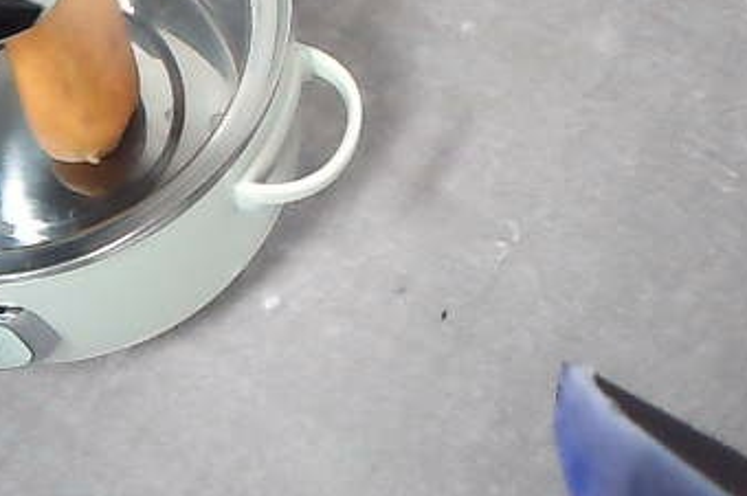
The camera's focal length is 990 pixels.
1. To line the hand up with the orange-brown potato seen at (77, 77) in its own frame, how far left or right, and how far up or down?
7.3 centimeters to the left / 3.5 centimeters down
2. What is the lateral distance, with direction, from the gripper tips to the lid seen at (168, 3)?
3.8 centimeters to the left
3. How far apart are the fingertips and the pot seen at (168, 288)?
~29.0 centimeters
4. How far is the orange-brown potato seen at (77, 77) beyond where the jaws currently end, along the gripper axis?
~30.3 centimeters
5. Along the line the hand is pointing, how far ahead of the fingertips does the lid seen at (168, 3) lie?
~36.7 centimeters
